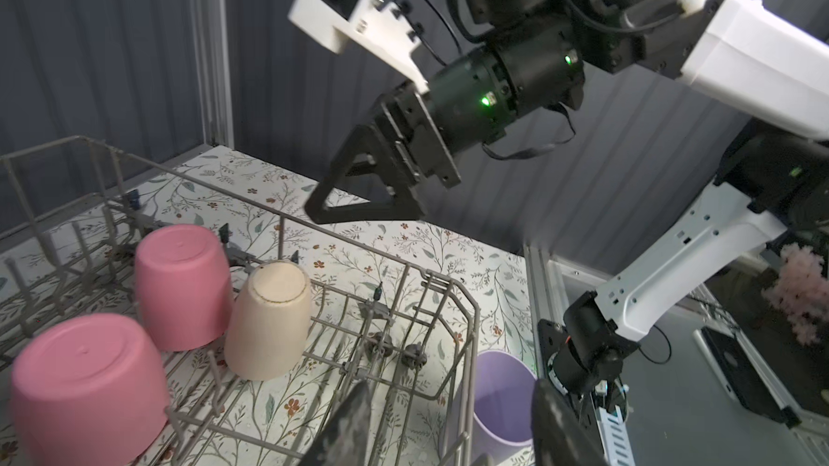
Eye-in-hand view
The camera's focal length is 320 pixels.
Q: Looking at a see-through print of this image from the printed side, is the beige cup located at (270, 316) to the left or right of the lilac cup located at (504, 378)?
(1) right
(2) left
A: 2
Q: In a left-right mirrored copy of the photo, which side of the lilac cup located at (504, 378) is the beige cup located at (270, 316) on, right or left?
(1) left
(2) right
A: 2
